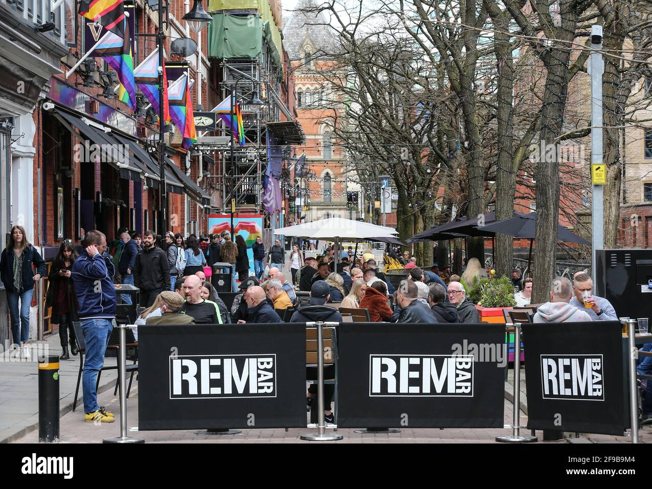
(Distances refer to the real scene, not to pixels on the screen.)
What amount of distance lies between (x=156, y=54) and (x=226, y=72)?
2766cm

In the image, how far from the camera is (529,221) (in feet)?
59.7

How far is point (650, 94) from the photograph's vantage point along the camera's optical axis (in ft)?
55.1

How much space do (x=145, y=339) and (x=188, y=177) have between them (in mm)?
24504

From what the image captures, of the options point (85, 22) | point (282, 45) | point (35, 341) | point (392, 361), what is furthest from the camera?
point (282, 45)

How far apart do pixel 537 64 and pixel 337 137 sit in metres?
12.2

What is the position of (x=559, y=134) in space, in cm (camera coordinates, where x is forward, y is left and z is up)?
(1416, -373, 176)

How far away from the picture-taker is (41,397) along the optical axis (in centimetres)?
817

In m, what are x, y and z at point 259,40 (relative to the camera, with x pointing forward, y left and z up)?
(50.17, 3.75, 11.51)

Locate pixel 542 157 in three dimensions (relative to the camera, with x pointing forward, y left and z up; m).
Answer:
(13.80, -3.37, 1.36)

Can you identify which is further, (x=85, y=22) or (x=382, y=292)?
(x=85, y=22)

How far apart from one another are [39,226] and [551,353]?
40.3 ft

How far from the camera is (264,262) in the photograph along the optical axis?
40.4m

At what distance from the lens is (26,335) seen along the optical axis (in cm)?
1447

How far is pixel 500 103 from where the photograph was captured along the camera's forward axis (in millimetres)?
18959

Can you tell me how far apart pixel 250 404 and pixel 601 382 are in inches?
121

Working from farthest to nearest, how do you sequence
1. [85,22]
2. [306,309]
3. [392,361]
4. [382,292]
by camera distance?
1. [85,22]
2. [382,292]
3. [306,309]
4. [392,361]

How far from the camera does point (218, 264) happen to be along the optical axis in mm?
25430

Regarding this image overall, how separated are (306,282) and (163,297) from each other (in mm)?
10118

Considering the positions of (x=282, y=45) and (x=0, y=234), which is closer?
(x=0, y=234)

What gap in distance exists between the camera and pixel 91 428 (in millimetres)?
9264

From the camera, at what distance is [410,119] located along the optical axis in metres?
34.1

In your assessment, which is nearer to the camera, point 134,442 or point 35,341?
point 134,442
